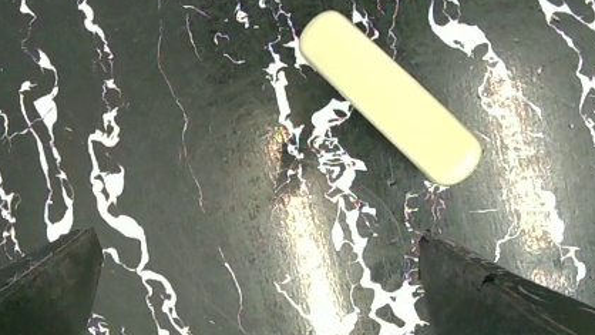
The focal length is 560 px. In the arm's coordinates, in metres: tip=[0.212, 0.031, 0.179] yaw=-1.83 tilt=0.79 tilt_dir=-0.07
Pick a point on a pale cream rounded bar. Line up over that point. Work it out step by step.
Pale cream rounded bar: at (350, 62)
Going straight down, the gripper lands at: (315, 177)
Error right in the picture ≈ 0.020 m
Error up in the picture ≈ 0.060 m
Picture right, in the arm's axes = (cos(yaw), sin(yaw)) = (cos(-1.83), sin(-1.83)) = (-0.256, -0.967)
Picture up, in the arm's axes = (-sin(yaw), cos(yaw)) = (0.967, -0.256)
Move = error right × picture right + error up × picture up = 0.020 × (-0.256, -0.967) + 0.060 × (0.967, -0.256) = (0.053, -0.035) m
Target = tip + move = (0.212, 0.031) + (0.053, -0.035) = (0.265, -0.004) m
Length of the move = √(0.053² + (-0.035)²) = 0.064 m
Lined up to begin with (within 0.02 m)? 0.064 ≥ 0.02, so no
